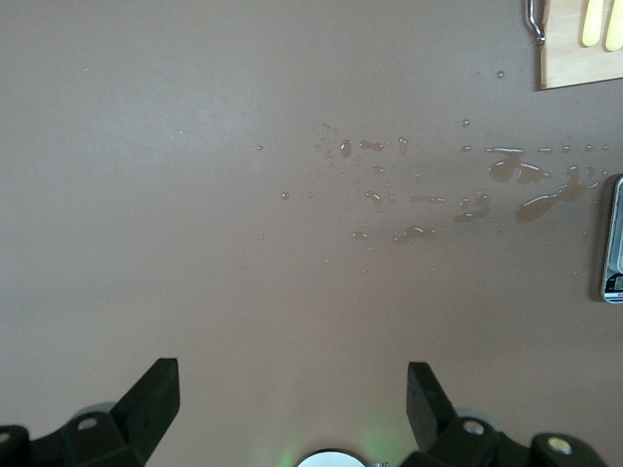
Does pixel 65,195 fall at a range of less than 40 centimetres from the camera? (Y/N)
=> N.
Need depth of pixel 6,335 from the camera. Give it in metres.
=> 0.666 metres.
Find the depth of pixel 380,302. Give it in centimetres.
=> 63.0 centimetres.
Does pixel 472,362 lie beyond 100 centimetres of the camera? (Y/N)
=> N.
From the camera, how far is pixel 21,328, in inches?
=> 26.1 inches.
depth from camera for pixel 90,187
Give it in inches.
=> 23.5 inches.
